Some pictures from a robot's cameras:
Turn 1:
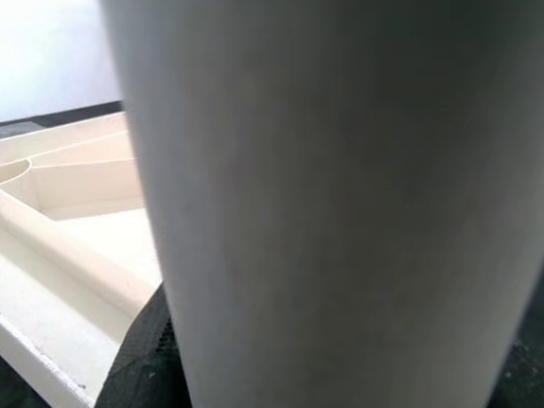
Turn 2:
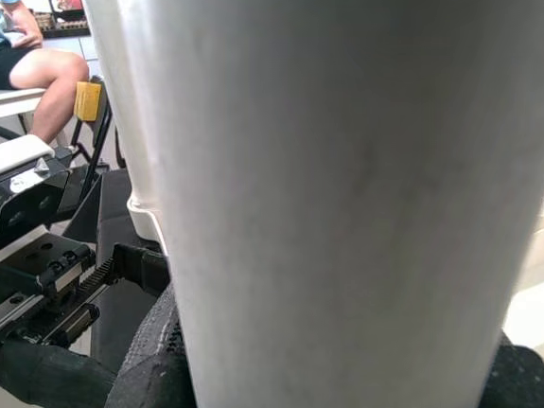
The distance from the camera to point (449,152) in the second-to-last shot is 0.048 meters.
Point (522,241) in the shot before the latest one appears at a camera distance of 0.055 meters.
